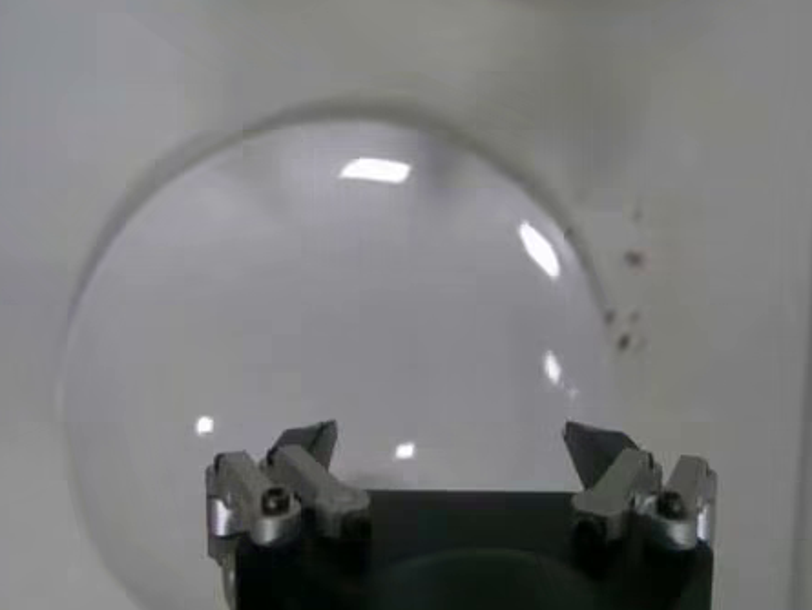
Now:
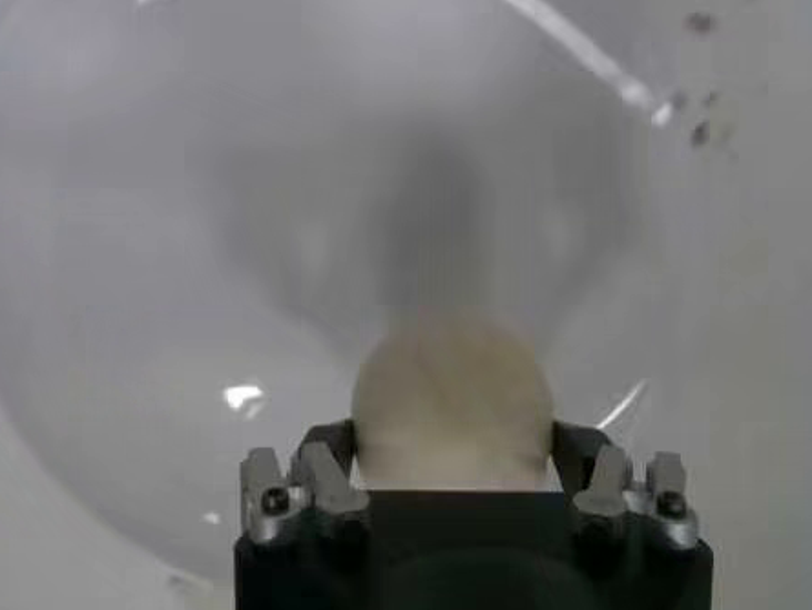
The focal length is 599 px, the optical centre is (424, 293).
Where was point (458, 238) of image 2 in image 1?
[435, 400]
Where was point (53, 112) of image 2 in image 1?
[147, 277]
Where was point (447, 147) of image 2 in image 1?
[436, 332]
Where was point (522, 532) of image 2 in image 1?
on the gripper
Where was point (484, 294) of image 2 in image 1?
[448, 445]
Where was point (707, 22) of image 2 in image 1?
[638, 259]
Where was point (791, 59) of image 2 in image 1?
[695, 293]
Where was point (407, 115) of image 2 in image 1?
[410, 306]
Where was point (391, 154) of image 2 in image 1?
[393, 333]
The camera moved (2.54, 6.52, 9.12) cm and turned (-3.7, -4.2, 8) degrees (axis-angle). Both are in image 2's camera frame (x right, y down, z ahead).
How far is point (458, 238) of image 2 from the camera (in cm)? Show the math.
In image 1: (435, 400)
Lens distortion: small
With the camera's turn undone = (435, 400) rotated by (3.7, 4.2, -8) degrees = (491, 355)
Disparity in y = 355 - 238 = 117 px
Pixels from centre = 355 - 293 = 62 px
Depth = (focal length * move down - pixels from centre * move ahead) / disparity = (599 * 6.52 - 62 * 9.12) / 117 = (3905.48 - 565.44) / 117 = 3340.04 / 117 = 28.5 cm
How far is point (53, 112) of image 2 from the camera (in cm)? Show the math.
In image 1: (147, 277)
Lens distortion: small
With the camera's turn undone = (147, 277) rotated by (3.7, 4.2, -8) degrees = (196, 274)
Disparity in y = 274 - 112 = 162 px
Pixels from centre = 274 - 293 = -19 px
Depth = (focal length * move down - pixels from centre * move ahead) / disparity = (599 * 6.52 - (-19) * 9.12) / 162 = (3905.48 - (-173.28)) / 162 = 4078.76 / 162 = 25.2 cm
